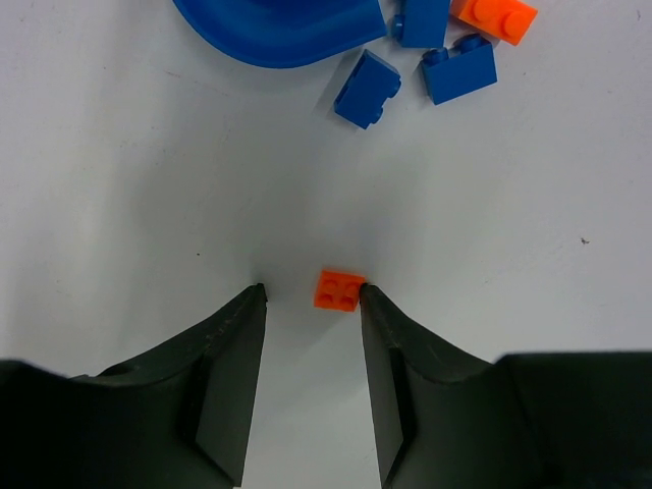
the orange lego at pixel 338,289 depth (from camera) = 15 cm.
the blue lego at pixel 455,71 depth (from camera) = 10 cm.
width across the blue lego at pixel 455,71 = 1 cm.
